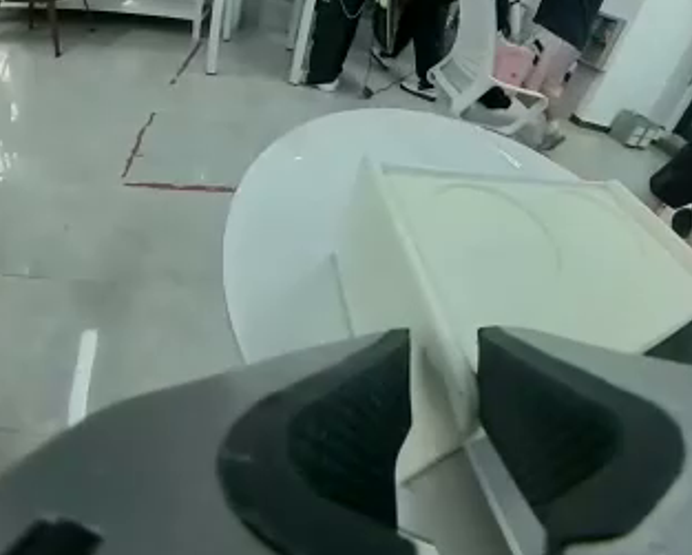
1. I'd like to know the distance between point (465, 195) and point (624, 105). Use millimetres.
4603
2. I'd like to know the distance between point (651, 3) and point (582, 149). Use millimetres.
1889
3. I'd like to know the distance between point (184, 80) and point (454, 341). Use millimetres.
2092
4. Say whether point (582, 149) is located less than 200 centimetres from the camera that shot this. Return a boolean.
false
